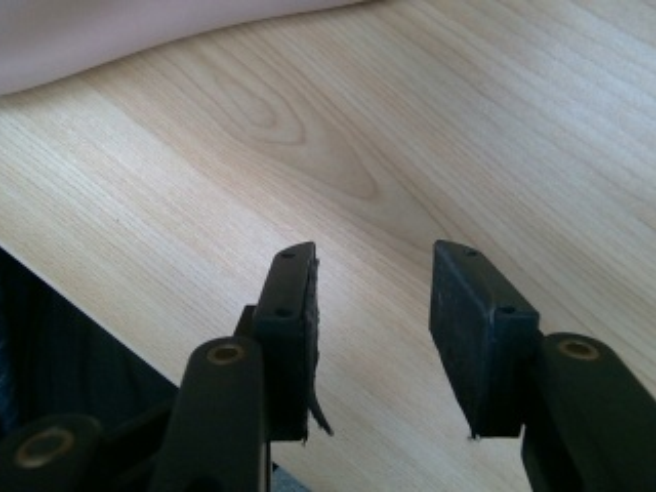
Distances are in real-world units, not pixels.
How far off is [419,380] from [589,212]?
0.308 ft

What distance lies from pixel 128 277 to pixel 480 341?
0.529 ft

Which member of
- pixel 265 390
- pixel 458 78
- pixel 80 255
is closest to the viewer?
pixel 265 390

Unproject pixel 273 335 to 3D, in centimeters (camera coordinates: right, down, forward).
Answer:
(-0.9, 1.5, 7.3)

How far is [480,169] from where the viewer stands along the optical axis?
17.1 cm

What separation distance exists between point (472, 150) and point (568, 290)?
0.067 metres

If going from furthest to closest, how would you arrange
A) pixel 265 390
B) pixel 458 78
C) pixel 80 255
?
pixel 80 255 → pixel 458 78 → pixel 265 390

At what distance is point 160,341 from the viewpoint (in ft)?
0.633

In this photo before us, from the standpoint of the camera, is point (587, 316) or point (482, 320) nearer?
point (482, 320)

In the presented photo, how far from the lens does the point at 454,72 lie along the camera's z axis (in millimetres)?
168

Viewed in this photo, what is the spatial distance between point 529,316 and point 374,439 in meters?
0.137

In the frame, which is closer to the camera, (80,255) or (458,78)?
(458,78)

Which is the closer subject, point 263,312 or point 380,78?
point 263,312

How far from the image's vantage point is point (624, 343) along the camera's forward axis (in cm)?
17.2

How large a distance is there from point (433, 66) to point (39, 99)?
6.36 inches

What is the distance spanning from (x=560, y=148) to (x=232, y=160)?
128 mm

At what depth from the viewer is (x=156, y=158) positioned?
184 mm

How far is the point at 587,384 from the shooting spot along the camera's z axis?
0.202ft

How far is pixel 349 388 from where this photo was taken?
7.33 inches

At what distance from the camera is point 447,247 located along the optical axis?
0.102 m

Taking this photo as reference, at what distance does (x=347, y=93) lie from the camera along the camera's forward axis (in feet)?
0.568

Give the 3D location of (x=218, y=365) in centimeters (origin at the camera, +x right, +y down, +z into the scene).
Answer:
(-1.7, 1.8, 6.8)

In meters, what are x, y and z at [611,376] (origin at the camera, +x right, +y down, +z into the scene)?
(0.041, 0.019, 0.063)
